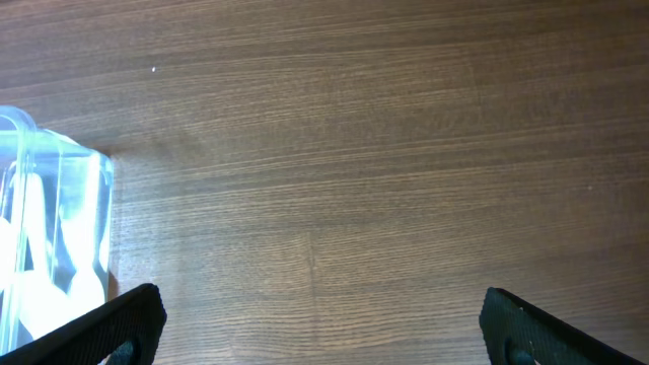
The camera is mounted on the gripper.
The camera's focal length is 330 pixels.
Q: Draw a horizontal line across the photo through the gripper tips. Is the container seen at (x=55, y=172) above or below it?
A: The container seen at (x=55, y=172) appears above the gripper tips in the photo.
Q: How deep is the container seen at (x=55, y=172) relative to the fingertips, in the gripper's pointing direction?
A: The container seen at (x=55, y=172): 21.0 centimetres.
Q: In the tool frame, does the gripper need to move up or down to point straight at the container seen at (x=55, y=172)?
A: The gripper should go down.
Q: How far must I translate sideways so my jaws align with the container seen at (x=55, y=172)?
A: 25.4 centimetres left.
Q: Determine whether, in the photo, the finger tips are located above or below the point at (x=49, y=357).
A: The finger tips appear above the point at (x=49, y=357) in the photo.
